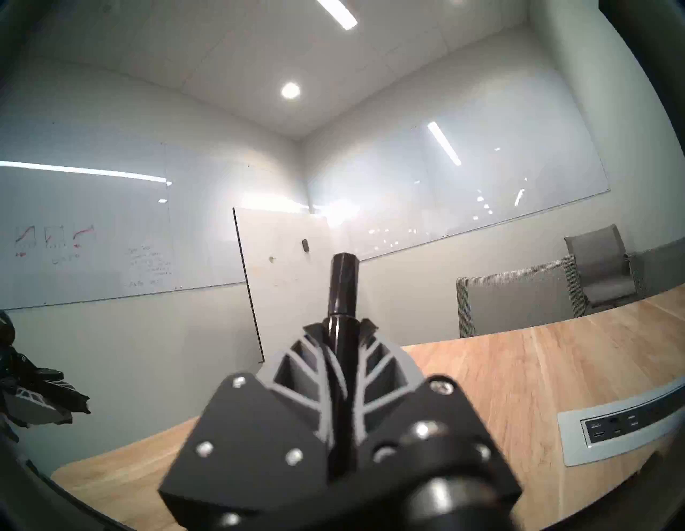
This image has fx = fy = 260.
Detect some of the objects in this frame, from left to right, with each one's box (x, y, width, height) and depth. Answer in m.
- white whiteboard: [235, 208, 115, 150]; 2.447 m
- white whiteboard: [309, 71, 300, 188]; 2.021 m
- gray mesh chair: [456, 256, 130, 81]; 0.789 m

